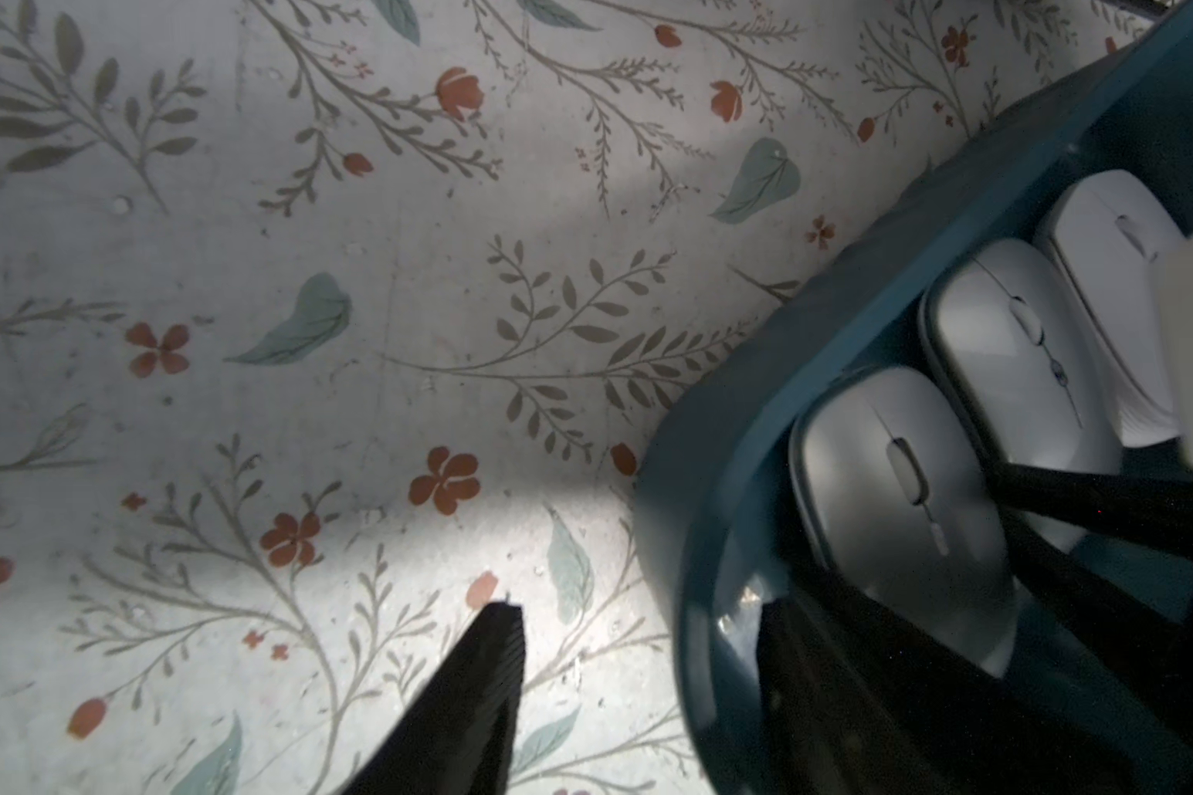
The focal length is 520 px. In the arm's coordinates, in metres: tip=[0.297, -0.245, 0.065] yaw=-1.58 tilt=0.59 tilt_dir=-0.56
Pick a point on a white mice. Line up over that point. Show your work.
White mice: pixel (1106, 233)
Going straight down, the gripper lands at: (572, 530)
Gap right in the picture ~ 0.174 m
Gap up in the picture ~ 0.083 m
Picture right, in the arm's axes = (cos(yaw), sin(yaw)) = (cos(-1.58), sin(-1.58)) = (-0.009, -1.000)
Picture up, in the arm's axes = (-sin(yaw), cos(yaw)) = (1.000, -0.009)
Move = gap right * picture right + gap up * picture up = 0.174 * (-0.009, -1.000) + 0.083 * (1.000, -0.009) = (0.081, -0.175) m
New position = tip + move = (0.297, -0.245) + (0.081, -0.175) = (0.378, -0.420) m
Distance to move = sqrt(0.081**2 + (-0.175)**2) = 0.193 m
Lined up already (within 0.02 m)? 0.193 >= 0.02, so no
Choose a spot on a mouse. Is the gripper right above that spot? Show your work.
Mouse: pixel (899, 516)
Going straight down, the gripper lands at: (572, 530)
Gap right in the picture ~ 0.077 m
Gap up in the picture ~ 0.007 m
Picture right, in the arm's axes = (cos(yaw), sin(yaw)) = (cos(-1.58), sin(-1.58)) = (-0.009, -1.000)
Picture up, in the arm's axes = (-sin(yaw), cos(yaw)) = (1.000, -0.009)
Move = gap right * picture right + gap up * picture up = 0.077 * (-0.009, -1.000) + 0.007 * (1.000, -0.009) = (0.006, -0.077) m
New position = tip + move = (0.297, -0.245) + (0.006, -0.077) = (0.303, -0.322) m
Distance to move = sqrt(0.006**2 + (-0.077)**2) = 0.077 m
Lined up (within 0.02 m)? 0.077 >= 0.02, so no
